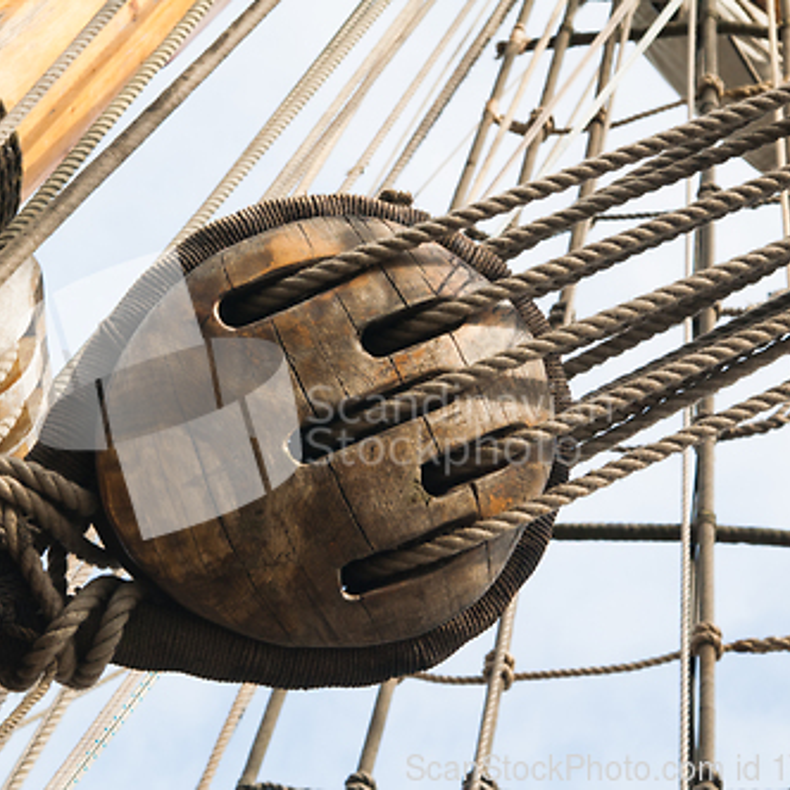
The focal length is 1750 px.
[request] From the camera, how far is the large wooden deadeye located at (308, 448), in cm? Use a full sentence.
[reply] From the viewpoint of this photo, the large wooden deadeye located at (308, 448) is 115.4 cm away.
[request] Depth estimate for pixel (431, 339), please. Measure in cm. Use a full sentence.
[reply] From where the picture was taken, pixel (431, 339) is about 117.8 cm away.
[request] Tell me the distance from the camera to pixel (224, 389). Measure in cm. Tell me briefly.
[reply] Looking through the camera, pixel (224, 389) is about 115.4 cm away.
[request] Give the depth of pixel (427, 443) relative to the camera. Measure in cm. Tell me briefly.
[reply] Along the camera's viewing axis, pixel (427, 443) is 115.2 cm out.
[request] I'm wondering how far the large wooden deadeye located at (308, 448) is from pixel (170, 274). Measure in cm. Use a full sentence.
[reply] Measured in 3D, the distance from pixel (170, 274) to the large wooden deadeye located at (308, 448) is 16.5 cm.
